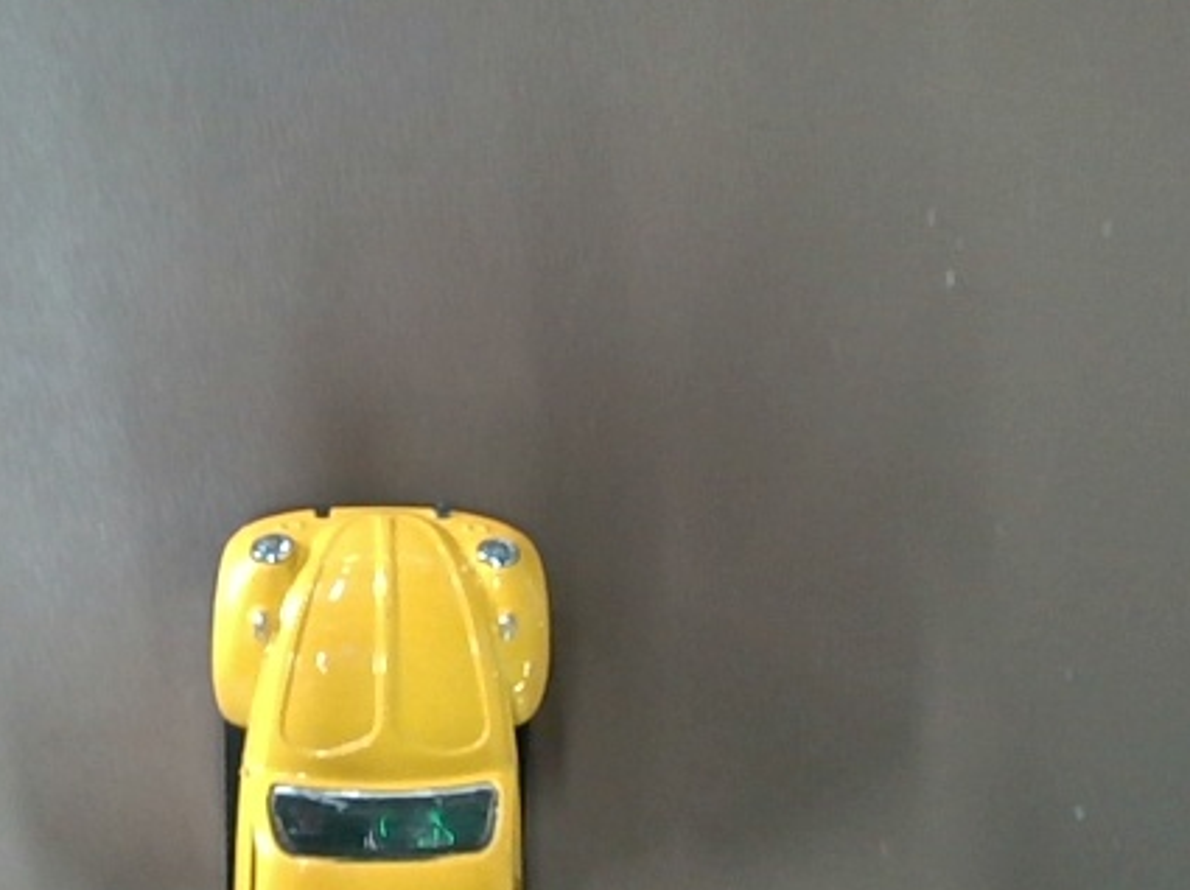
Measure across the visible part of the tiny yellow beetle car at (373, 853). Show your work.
Actual size ≈ 3.8 cm
Edges: (231, 853), (522, 853)
Apparent size = 522 - 231 = 291 px
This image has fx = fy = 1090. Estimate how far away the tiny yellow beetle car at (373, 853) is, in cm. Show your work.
Depth = focal length · actual size / apparent size = 1090 · 3.8 / 291 = 14.2 cm
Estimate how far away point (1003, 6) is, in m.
0.160
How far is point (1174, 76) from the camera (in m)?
0.164
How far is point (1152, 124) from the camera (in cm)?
16.5
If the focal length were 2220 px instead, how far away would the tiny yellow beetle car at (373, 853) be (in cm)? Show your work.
Depth = focal length · actual size / apparent size = 2220 · 3.8 / 291 = 29.0 cm
